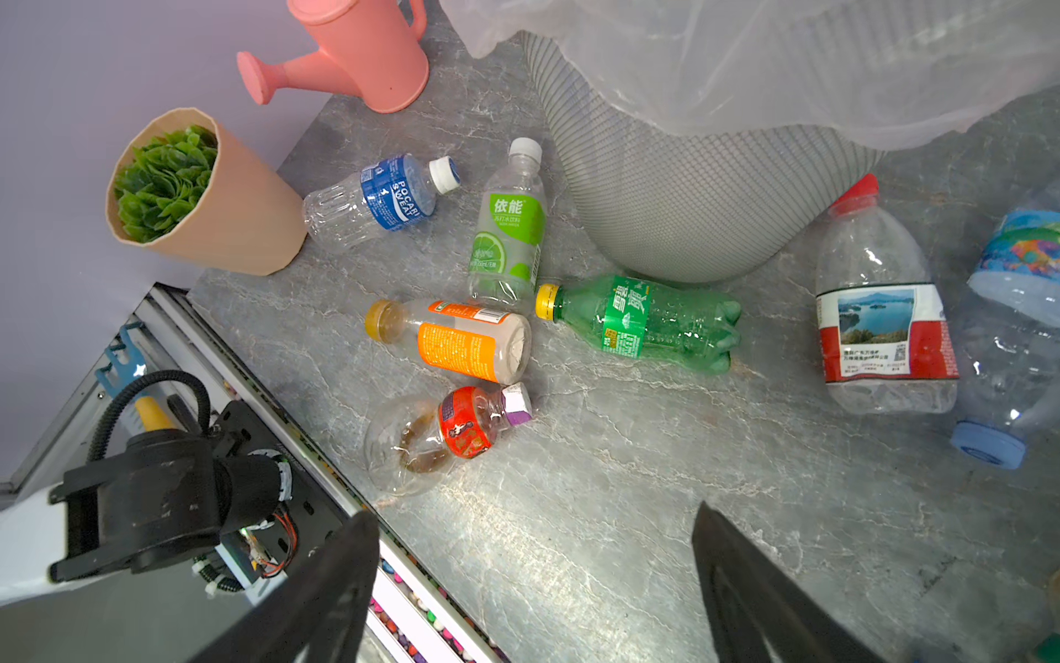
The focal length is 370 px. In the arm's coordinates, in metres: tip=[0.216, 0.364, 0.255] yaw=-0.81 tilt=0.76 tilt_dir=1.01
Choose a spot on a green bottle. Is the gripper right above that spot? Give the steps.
Green bottle: pixel (647, 321)
Going straight down, the gripper lands at: (596, 464)
Error right in the image: about 0.046 m
Error up in the image: about 0.101 m
Image right, in the arm's axes = (cos(yaw), sin(yaw)) = (cos(-0.81), sin(-0.81)) = (0.689, -0.724)
Image up, in the arm's axes = (-sin(yaw), cos(yaw)) = (0.724, 0.689)
Move = error right * image right + error up * image up = 0.046 * (0.689, -0.724) + 0.101 * (0.724, 0.689) = (0.105, 0.036) m
Target = tip + move = (0.216, 0.364) + (0.105, 0.036) = (0.321, 0.400) m
Distance to move = sqrt(0.105^2 + 0.036^2) = 0.111 m
Lined up (within 0.02 m)? 0.111 >= 0.02, so no
